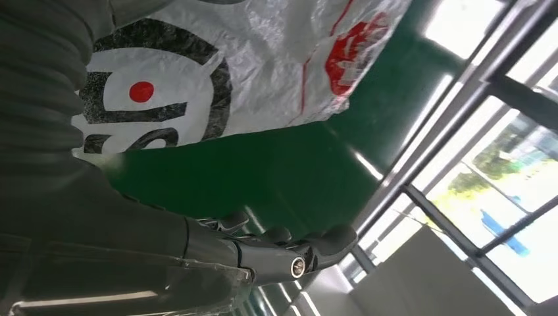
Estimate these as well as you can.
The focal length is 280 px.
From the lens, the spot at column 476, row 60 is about 589 millimetres away.
